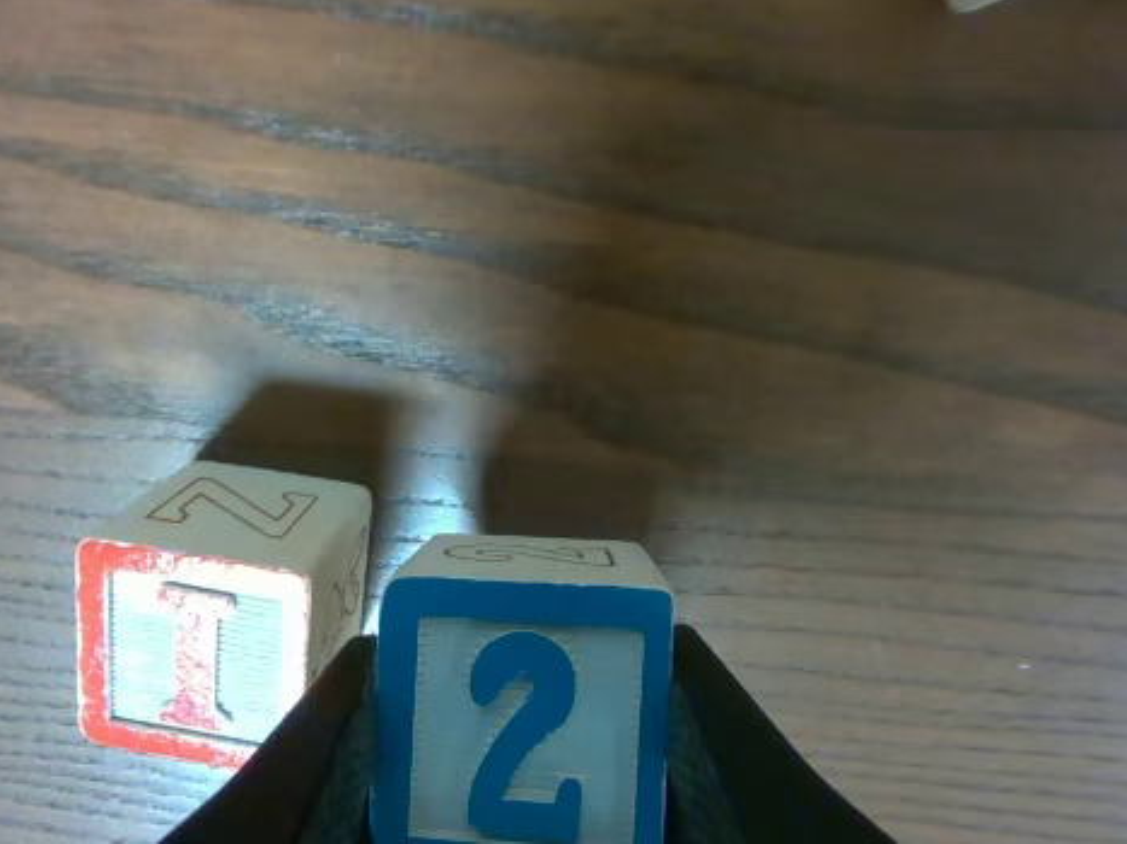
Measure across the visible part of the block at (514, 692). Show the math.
Physical span ≈ 2.9 cm
Edges: (379, 687), (666, 698)
Span in pixels = √((666 − 379)² + (698 − 687)²) = 287 px
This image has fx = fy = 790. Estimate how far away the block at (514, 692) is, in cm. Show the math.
Depth = focal length × physical span / span in pixels = 790 × 2.9 / 287 = 8.0 cm
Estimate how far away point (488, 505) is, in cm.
12.2
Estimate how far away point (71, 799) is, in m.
0.142
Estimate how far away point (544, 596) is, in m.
0.078
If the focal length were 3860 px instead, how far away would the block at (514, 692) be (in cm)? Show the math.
Depth = focal length × physical span / span in pixels = 3860 × 2.9 / 287 = 39.0 cm
